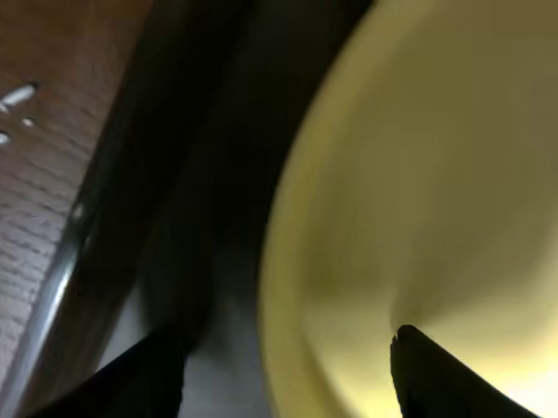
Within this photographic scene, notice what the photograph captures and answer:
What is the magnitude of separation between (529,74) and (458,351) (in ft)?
0.250

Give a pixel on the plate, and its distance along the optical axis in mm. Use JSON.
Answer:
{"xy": [472, 174], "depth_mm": 95}

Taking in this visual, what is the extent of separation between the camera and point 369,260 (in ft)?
0.324

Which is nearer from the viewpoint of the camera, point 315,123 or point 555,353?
point 315,123

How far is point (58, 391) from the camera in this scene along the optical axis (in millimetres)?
98

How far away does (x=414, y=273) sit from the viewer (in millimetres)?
101

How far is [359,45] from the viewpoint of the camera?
84 mm

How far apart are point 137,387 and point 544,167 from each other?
10.9cm

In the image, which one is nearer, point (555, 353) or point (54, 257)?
point (54, 257)

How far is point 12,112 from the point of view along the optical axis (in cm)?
8.0

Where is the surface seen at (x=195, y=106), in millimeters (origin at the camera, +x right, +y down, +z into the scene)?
(-18, -23, 84)

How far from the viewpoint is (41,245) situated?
8.8 cm

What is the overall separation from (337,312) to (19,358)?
81mm

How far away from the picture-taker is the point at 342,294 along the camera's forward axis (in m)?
0.100

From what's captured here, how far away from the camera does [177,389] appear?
0.305 feet

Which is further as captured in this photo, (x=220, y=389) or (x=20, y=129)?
(x=220, y=389)

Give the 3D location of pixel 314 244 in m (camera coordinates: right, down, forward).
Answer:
(0.009, 0.009, 0.095)

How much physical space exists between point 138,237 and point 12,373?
0.161ft
